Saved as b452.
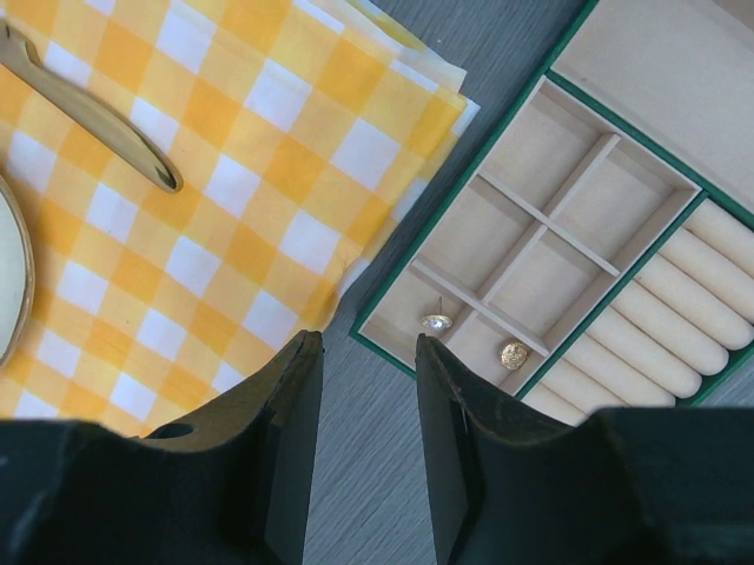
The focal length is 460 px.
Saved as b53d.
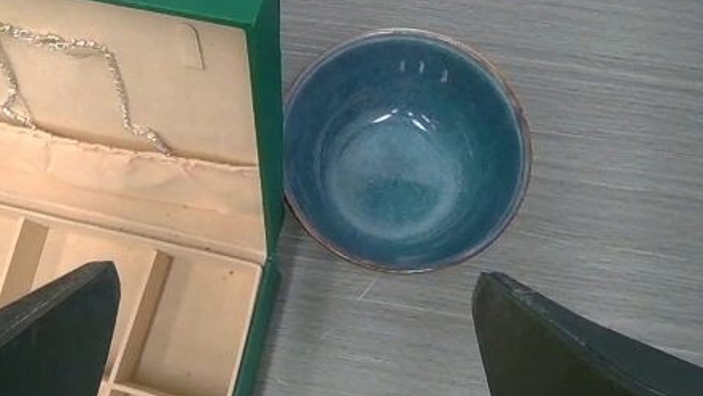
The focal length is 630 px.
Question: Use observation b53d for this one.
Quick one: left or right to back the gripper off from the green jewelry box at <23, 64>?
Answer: right

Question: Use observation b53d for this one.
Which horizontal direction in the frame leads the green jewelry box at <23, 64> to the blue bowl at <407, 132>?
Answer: right

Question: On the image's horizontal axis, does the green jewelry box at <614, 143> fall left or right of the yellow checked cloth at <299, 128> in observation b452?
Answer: right

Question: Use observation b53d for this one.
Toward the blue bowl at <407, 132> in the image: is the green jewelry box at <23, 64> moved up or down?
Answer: down

